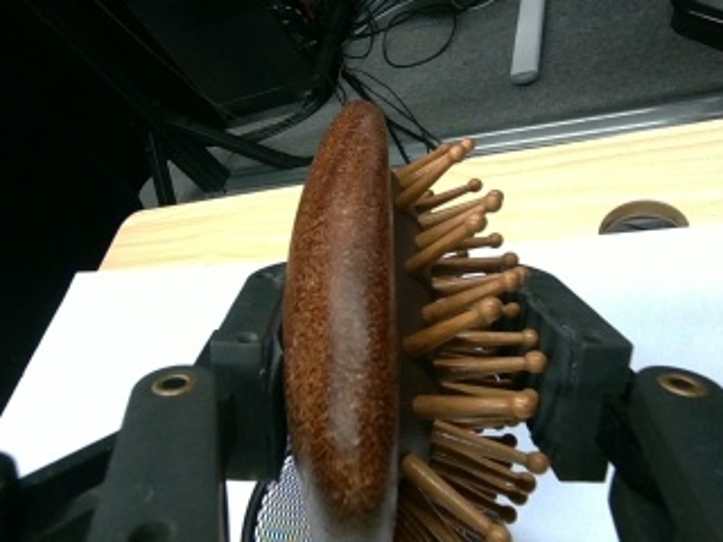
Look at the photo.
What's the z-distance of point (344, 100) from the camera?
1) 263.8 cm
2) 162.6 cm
2
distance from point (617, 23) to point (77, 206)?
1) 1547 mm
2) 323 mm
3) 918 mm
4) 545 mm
1
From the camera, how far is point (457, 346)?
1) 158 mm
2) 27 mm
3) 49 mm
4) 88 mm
4
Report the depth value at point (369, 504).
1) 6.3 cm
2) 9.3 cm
1
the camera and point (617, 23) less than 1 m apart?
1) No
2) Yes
1
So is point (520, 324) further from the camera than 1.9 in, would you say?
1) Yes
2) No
1
